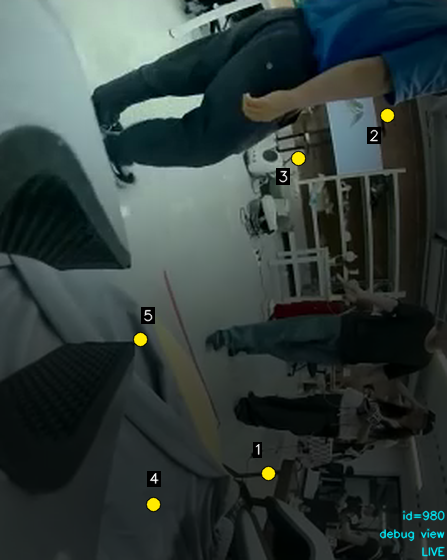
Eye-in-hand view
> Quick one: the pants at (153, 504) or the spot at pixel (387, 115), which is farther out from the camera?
spot at pixel (387, 115)
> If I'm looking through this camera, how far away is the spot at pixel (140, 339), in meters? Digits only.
0.2
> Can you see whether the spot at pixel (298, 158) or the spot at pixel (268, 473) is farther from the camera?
spot at pixel (298, 158)
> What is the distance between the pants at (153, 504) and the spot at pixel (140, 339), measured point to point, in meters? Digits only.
0.2
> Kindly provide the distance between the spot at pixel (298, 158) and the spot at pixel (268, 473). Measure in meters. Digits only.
4.4
